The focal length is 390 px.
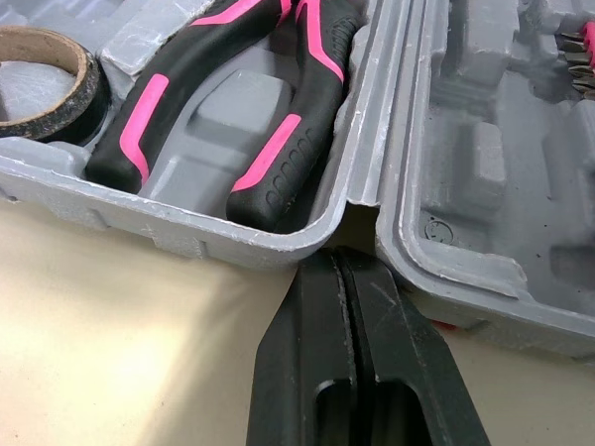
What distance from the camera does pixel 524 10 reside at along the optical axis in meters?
0.164

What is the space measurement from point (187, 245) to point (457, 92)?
10.2 centimetres

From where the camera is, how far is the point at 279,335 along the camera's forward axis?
0.229ft

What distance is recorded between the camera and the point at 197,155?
4.18 inches

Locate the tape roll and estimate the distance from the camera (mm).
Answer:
(92, 83), 103 mm

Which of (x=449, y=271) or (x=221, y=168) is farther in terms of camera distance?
(x=221, y=168)

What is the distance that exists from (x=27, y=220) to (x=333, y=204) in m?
0.073

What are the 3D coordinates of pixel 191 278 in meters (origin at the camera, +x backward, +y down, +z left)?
(-0.090, 0.013, 0.024)

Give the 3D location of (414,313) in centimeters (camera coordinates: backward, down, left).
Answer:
(-7.1, 1.7, -2.1)

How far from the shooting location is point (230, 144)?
0.106 meters

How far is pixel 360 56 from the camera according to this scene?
121 mm

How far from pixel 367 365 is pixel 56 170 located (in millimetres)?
77

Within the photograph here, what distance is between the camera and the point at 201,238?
0.277 feet

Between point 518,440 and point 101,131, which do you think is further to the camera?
point 101,131

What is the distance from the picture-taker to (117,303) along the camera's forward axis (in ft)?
0.285

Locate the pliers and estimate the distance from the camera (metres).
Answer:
[289, 131], 0.095 metres

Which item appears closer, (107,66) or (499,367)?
(499,367)

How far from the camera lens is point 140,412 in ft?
0.259

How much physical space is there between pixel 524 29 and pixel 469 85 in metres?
0.051

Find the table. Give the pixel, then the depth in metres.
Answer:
(110, 340), 0.084 metres
